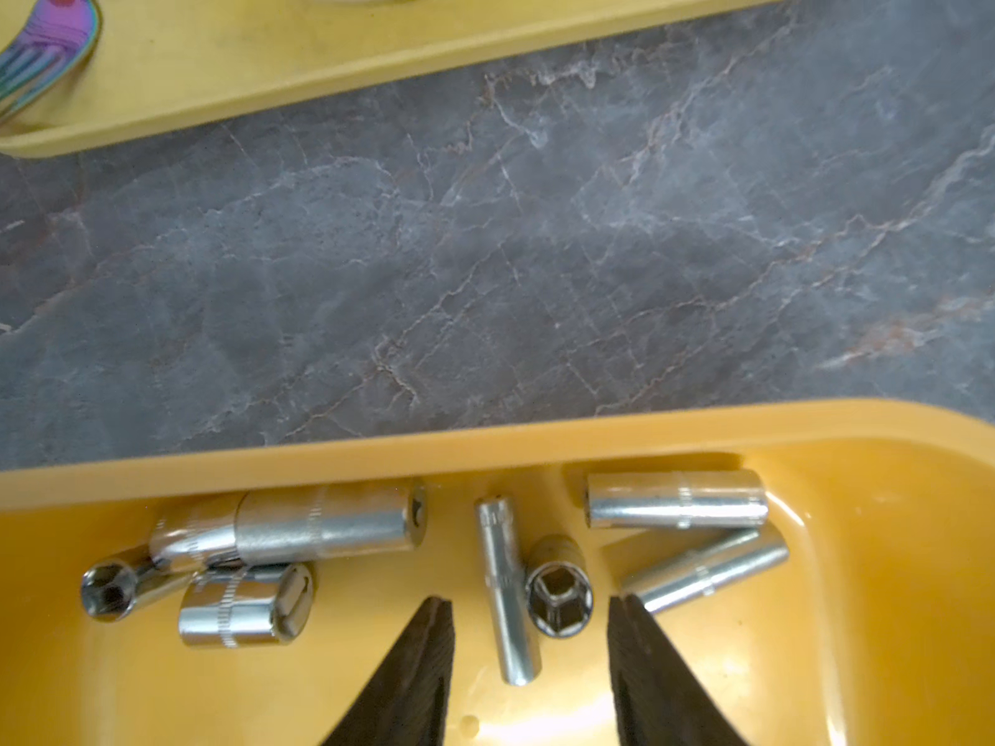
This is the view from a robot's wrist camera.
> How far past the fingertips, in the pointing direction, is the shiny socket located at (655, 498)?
2.4 cm
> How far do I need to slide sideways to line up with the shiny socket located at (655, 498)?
right: 3.4 cm
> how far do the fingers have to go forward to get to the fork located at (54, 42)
10.2 cm
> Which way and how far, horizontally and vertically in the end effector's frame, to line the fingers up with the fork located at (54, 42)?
left: 15.2 cm; up: 11.8 cm
